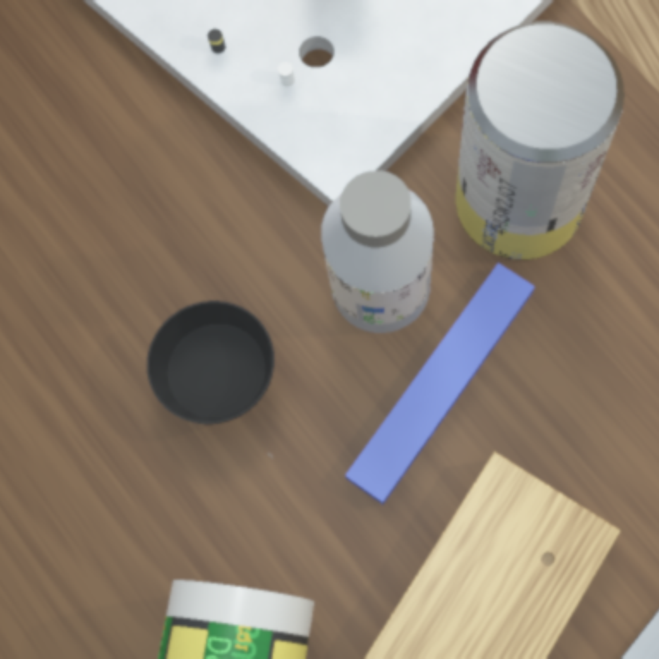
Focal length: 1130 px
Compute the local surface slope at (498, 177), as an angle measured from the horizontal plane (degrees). 90
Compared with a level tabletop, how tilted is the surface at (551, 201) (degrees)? 90
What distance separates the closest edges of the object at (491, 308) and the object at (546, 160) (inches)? 0.2
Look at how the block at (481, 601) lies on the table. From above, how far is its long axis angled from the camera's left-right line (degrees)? 56
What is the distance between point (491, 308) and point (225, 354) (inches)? 5.2
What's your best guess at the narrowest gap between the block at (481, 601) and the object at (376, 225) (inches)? 3.1
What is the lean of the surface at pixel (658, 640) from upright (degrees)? 90
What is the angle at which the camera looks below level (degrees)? 72
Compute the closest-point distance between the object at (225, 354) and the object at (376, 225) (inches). 1.5
